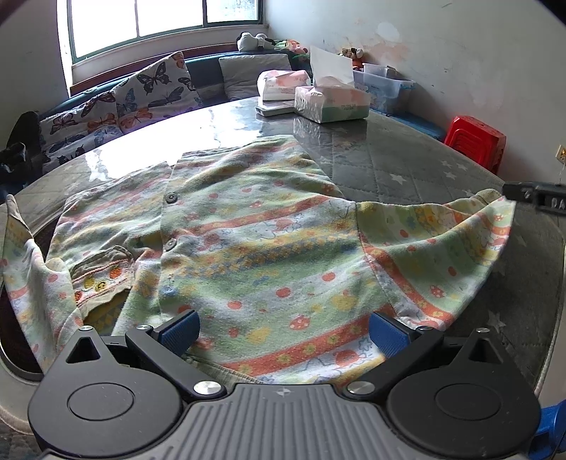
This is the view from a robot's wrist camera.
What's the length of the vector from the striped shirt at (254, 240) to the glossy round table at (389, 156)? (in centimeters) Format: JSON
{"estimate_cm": 24.9}
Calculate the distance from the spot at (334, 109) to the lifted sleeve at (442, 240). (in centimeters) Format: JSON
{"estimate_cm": 32.2}
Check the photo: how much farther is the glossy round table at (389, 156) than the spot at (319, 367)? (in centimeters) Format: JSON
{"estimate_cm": 19.9}
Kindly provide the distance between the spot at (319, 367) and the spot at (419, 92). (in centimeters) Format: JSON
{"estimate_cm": 190.4}
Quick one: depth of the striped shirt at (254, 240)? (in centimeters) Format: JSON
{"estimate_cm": 21.1}
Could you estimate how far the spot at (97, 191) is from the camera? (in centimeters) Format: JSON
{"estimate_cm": 28.0}
